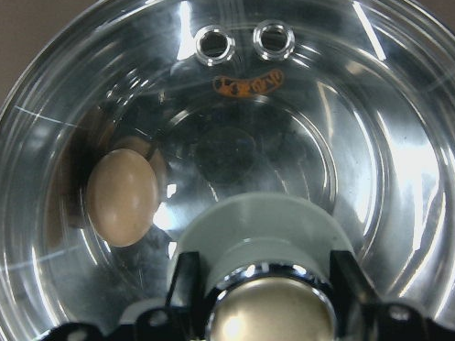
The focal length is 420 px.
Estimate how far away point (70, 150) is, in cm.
21.3
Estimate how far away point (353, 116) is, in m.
0.260
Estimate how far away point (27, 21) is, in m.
0.301
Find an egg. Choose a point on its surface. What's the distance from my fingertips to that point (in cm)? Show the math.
Where the fingertips would meet: pixel (264, 277), depth ≈ 16.0 cm
Egg: pixel (122, 187), depth ≈ 25.0 cm
Forward = object depth − fingertip depth = 25.0 − 16.0 = 9.0 cm
Right of the fingertips ≈ -7.8 cm
Down from the fingertips ≈ -1.9 cm
Total distance = √(forward² + right² + down²) = √(9.0² + (-7.8)² + (-1.9)²) = 12.1 cm
